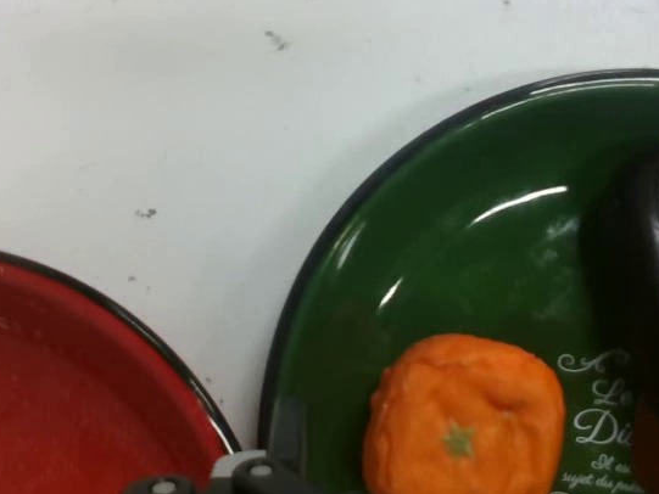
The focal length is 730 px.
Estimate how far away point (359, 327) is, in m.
0.238
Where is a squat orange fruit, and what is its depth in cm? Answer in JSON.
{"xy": [465, 432], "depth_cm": 19.3}
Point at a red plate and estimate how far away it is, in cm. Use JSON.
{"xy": [76, 404], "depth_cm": 24.8}
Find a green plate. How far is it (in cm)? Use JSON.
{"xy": [454, 240], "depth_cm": 24.8}
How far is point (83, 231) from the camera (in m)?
0.268
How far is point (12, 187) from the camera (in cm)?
27.3
